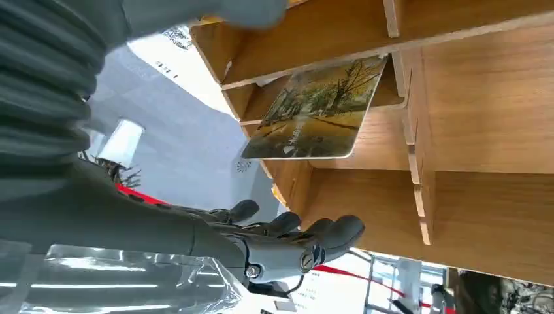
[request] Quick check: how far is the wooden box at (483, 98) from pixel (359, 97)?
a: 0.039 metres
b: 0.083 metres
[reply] b
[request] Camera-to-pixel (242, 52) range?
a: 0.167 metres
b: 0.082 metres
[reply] a
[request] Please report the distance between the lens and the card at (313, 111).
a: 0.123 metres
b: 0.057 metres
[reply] a
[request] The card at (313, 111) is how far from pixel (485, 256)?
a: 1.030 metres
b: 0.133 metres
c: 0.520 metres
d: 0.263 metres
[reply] b
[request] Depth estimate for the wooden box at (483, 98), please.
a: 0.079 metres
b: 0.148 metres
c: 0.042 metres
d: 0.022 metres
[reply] b
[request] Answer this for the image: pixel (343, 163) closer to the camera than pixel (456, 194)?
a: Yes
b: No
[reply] b
